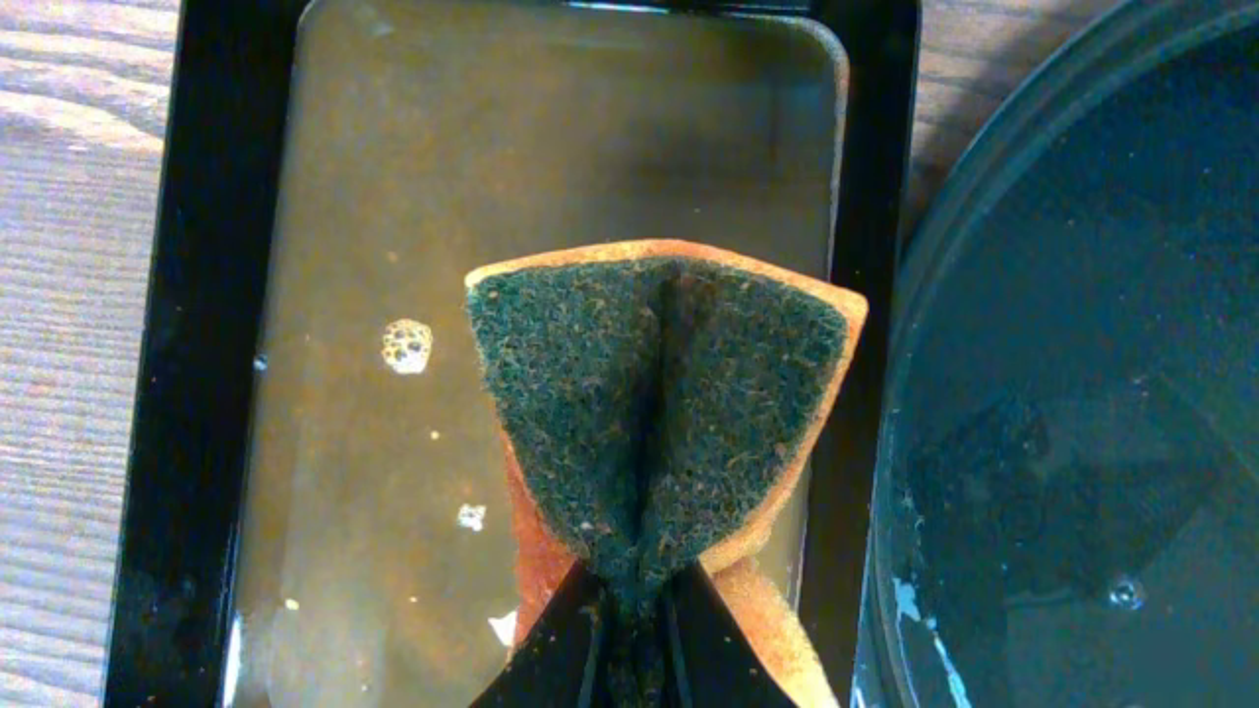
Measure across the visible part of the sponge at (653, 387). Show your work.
Actual size ≈ 5.0 cm
Opposite edges: (625, 621), (672, 241)
Size in pixels = √((672 - 625)² + (621 - 241)²) = 383 px
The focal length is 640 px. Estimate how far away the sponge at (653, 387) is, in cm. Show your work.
Distance = focal length · actual size / size in pixels = 640 · 5.0 / 383 = 8.4 cm
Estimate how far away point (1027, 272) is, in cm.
19.1
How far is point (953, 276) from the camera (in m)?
0.191
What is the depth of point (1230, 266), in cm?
18.8
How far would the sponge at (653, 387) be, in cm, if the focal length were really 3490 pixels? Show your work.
Distance = focal length · actual size / size in pixels = 3490 · 5.0 / 383 = 45.6 cm
